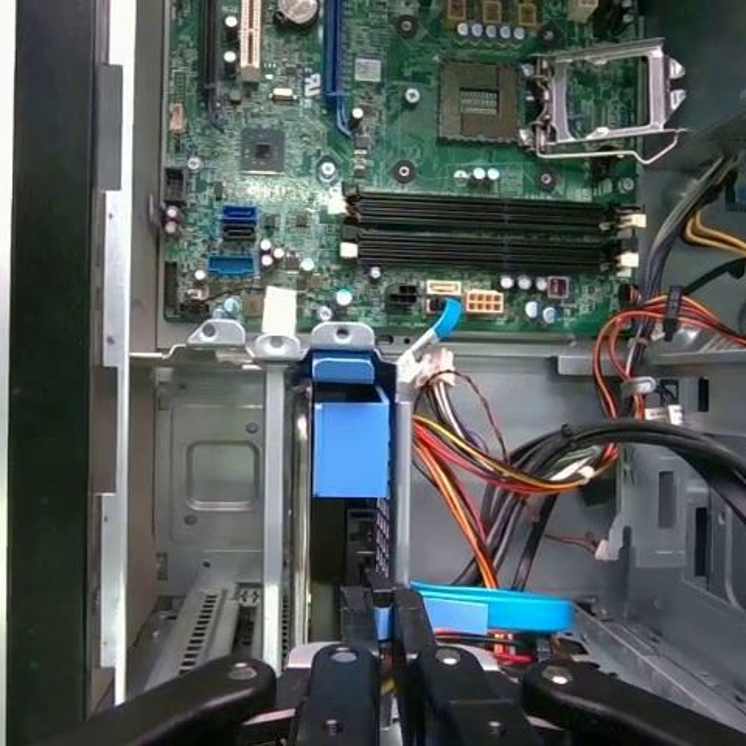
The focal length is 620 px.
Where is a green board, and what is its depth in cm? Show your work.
Pixel: (386, 62)
Edge pixels: (167, 165), (633, 165)
Size in pixels = 633 − 167 = 466 px
True size ≈ 24.3 cm
Distance = focal length × true size / size in pixels = 620 × 24.3 / 466 = 32.3 cm
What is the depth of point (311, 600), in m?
0.175
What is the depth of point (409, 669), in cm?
12.0
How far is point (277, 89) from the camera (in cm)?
30.8
